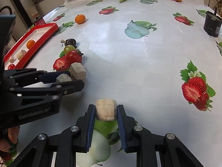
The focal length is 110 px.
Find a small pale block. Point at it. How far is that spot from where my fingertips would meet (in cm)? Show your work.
Where the fingertips would meet: pixel (106, 109), depth ≈ 12.9 cm
Small pale block: pixel (106, 110), depth ≈ 11.1 cm
Ahead = object depth - fingertip depth = 11.1 - 12.9 = -1.8 cm
Right of the fingertips ≈ 0.0 cm
Down from the fingertips ≈ -0.4 cm
Straight-line distance = √(ahead² + right² + down²) = √((-1.8)² + 0.0² + (-0.4)²) = 1.8 cm
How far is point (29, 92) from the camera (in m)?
0.101
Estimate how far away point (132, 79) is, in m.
0.171
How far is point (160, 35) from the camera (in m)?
0.218
